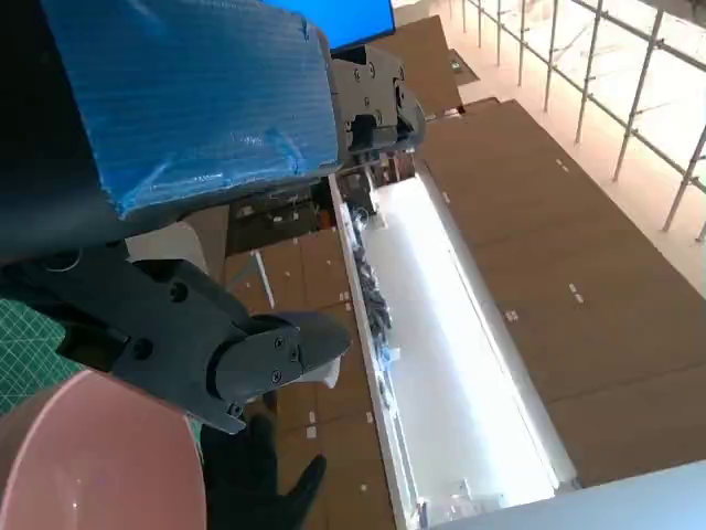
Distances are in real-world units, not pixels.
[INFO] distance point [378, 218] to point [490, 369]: 1.50 metres
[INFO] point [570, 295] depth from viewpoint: 2.22 metres
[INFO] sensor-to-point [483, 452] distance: 2.02 metres
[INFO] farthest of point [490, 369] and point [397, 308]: point [397, 308]
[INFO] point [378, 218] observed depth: 3.35 metres
